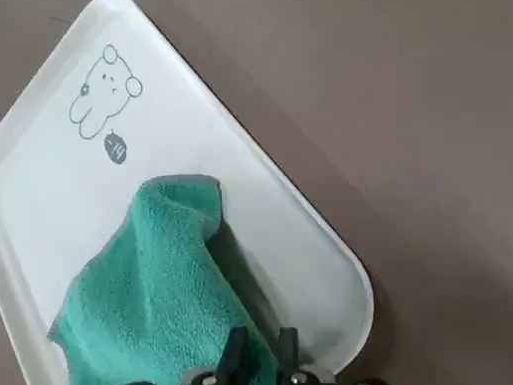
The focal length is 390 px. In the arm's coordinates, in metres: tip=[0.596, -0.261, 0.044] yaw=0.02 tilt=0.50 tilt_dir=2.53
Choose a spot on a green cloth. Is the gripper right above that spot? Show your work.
Green cloth: at (155, 297)
Spot straight below the gripper: (301, 332)
Offset right in the image ≈ -0.059 m
Offset up in the image ≈ 0.017 m
Image right, in the arm's axes = (cos(yaw), sin(yaw)) = (cos(0.02), sin(0.02)) = (1.000, 0.020)
Image up, in the arm's axes = (-sin(yaw), cos(yaw)) = (-0.020, 1.000)
Move = offset right × image right + offset up × image up = -0.059 × (1.000, 0.020) + 0.017 × (-0.020, 1.000) = (-0.059, 0.016) m
Target = tip + move = (0.596, -0.261) + (-0.059, 0.016) = (0.537, -0.245) m
Length of the move = √((-0.059)² + 0.016²) = 0.061 m
Lined up (within 0.02 m)? 0.061 ≥ 0.02, so no
